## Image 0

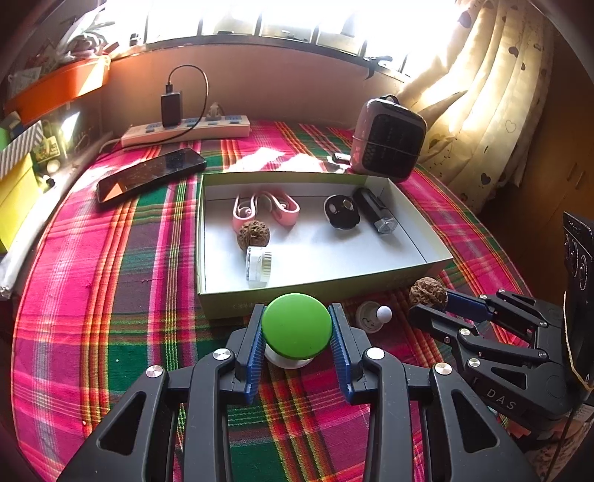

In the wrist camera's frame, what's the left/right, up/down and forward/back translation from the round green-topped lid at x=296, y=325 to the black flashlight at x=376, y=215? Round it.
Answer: right: 4 inches, up: 3 inches and forward: 6 inches
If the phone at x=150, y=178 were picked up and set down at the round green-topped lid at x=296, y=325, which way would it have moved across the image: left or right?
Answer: right
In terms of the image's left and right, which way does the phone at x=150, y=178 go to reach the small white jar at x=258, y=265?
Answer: right
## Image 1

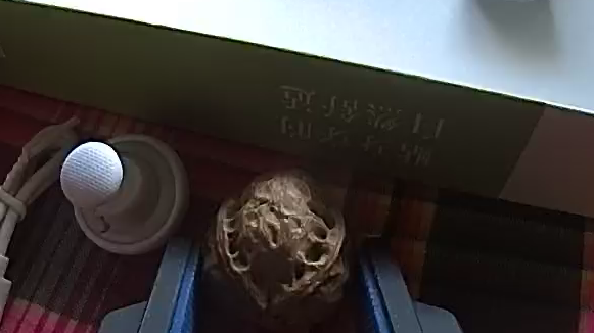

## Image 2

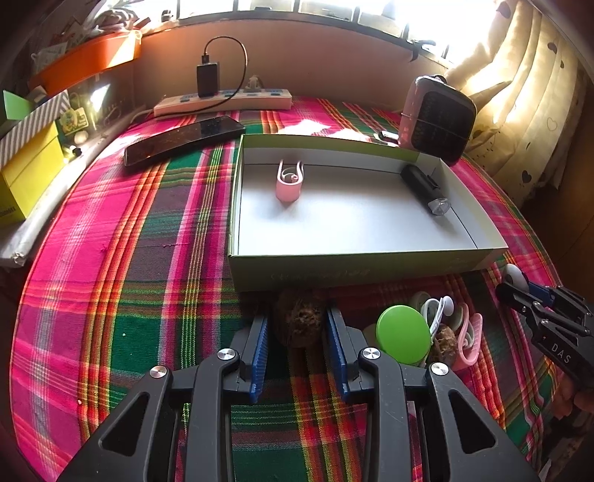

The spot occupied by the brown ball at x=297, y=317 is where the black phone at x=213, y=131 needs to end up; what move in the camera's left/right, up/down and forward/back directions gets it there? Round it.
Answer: right: 4 inches, down: 7 inches and back: 6 inches
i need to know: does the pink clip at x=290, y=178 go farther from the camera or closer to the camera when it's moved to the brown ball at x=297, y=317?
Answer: closer
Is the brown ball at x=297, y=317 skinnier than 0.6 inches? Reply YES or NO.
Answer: NO
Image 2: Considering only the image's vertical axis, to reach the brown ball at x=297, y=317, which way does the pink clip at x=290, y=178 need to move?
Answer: down
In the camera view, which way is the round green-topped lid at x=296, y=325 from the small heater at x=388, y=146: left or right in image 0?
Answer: left
